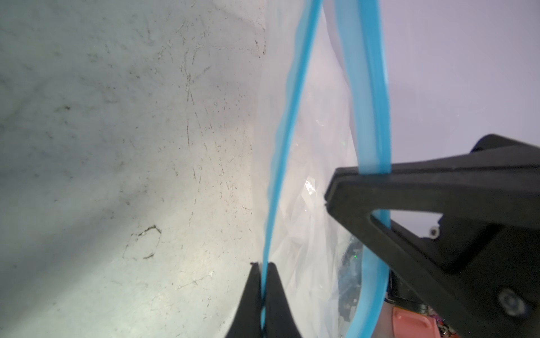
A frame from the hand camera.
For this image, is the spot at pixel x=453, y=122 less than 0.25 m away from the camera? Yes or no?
no
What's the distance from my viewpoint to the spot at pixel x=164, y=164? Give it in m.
around 0.147 m
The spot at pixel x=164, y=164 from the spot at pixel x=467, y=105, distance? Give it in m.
around 0.661 m
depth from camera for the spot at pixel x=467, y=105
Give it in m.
around 0.458 m
